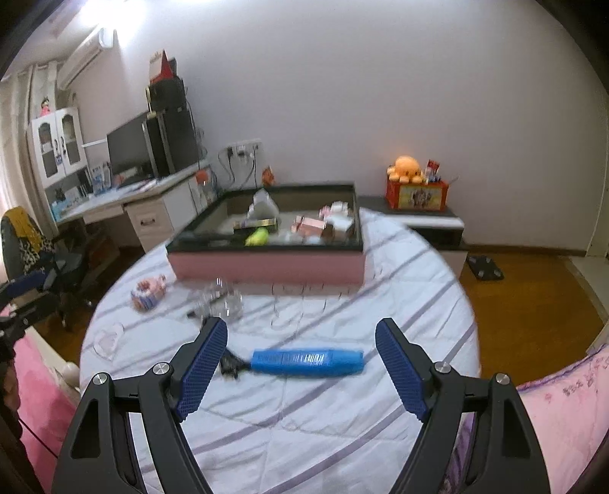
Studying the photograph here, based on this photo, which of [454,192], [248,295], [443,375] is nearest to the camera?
[443,375]

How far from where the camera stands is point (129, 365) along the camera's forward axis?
19.7 cm

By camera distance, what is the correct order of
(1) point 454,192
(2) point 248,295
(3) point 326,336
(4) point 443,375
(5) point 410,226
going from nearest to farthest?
(4) point 443,375 → (3) point 326,336 → (2) point 248,295 → (5) point 410,226 → (1) point 454,192

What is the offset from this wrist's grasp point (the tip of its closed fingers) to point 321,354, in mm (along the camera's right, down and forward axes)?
(18, 45, 62)

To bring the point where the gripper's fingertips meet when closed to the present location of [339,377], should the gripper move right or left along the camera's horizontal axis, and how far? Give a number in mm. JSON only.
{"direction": "right", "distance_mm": 33}

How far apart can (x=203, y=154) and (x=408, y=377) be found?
1579 mm

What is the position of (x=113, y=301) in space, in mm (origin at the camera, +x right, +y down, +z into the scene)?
(-302, 67, 290)

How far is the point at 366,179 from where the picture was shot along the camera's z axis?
1.28m

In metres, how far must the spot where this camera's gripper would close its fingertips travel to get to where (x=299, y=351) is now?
0.08

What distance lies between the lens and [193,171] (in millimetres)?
1181

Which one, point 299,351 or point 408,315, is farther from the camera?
point 408,315

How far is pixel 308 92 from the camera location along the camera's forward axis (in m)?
1.03

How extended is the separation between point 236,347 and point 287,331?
0.183 feet

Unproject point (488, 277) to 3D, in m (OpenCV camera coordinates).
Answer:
(1.201, 0.112, 1.140)

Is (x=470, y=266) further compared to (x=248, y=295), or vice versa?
(x=470, y=266)

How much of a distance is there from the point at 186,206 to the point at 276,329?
3.732ft

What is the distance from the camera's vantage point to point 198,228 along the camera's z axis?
1.262 feet

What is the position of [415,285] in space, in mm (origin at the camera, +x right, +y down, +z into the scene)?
(142, 30, 263)

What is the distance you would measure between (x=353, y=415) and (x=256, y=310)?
0.520 feet

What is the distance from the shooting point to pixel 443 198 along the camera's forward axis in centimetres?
104.9

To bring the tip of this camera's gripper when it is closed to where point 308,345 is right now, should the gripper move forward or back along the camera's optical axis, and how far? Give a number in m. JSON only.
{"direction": "forward", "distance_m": 0.087}

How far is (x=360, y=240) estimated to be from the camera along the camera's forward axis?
262 millimetres

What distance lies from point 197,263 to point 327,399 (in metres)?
0.24

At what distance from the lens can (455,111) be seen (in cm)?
92.0

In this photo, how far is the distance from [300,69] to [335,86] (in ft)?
0.69

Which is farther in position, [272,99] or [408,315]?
[272,99]

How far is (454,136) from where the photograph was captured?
3.322 ft
